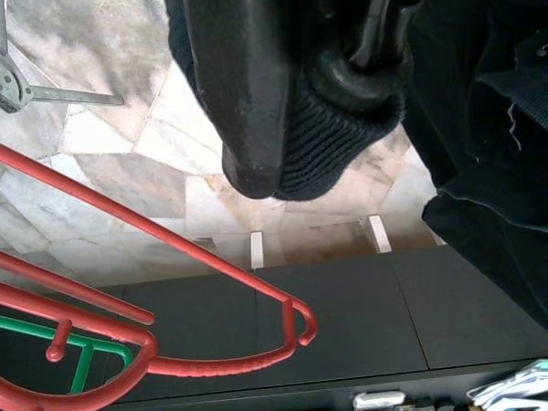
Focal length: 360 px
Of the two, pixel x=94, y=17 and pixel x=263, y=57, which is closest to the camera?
Should be pixel x=263, y=57.
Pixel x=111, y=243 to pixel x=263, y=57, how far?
It's about 1.281m.
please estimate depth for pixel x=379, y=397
Close to 0.802m.
